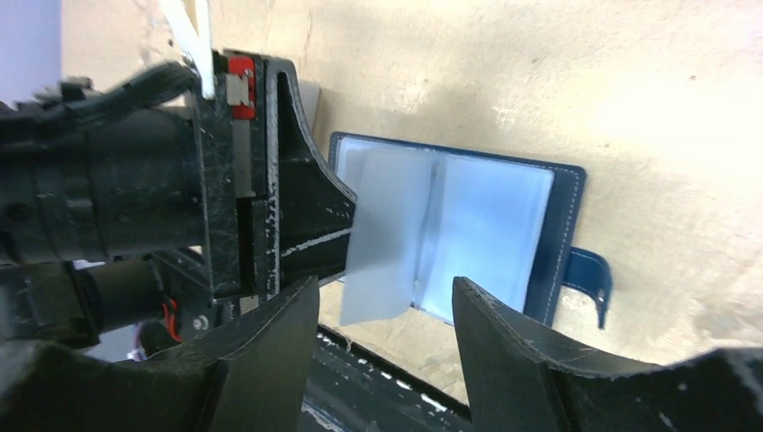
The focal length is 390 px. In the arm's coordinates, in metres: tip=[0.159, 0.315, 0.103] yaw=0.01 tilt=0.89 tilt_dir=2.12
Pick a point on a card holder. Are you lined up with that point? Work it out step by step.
Card holder: at (568, 265)
Where the gripper would land if lowered vertically: (465, 256)
Offset right in the image ≈ 0.052 m
Offset up in the image ≈ -0.002 m
Image right, in the arm's axes = (cos(yaw), sin(yaw)) = (cos(0.01), sin(0.01)) = (1.000, 0.010)
Image up, in the arm's axes = (-sin(yaw), cos(yaw)) = (-0.010, 1.000)
Move = offset right * image right + offset up * image up = 0.052 * (1.000, 0.010) + (-0.002) * (-0.010, 1.000) = (0.052, -0.001) m
Target = tip + move = (0.159, 0.315) + (0.052, -0.001) = (0.211, 0.314) m
Length of the move = sqrt(0.052^2 + (-0.001)^2) = 0.052 m
Lined up (within 0.02 m)? 0.052 >= 0.02, so no
